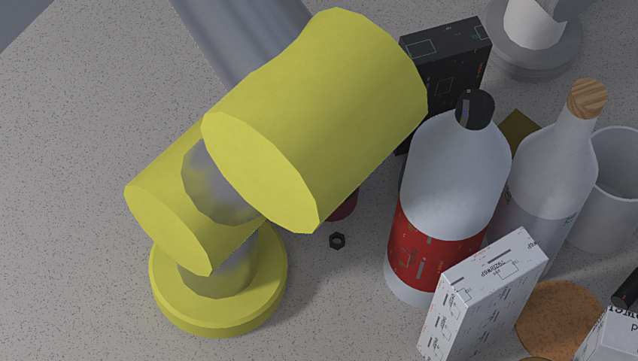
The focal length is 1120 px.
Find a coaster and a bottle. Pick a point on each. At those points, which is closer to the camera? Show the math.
Coaster: at (557, 320), depth ~ 113.4 cm
Bottle: at (445, 196), depth ~ 93.7 cm
Compare the depths: 93.7 < 113.4
Answer: bottle
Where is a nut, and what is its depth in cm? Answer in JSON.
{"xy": [336, 236], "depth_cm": 116.8}
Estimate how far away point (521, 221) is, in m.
1.045
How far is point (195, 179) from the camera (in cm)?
89.1
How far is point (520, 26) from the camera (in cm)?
124.1
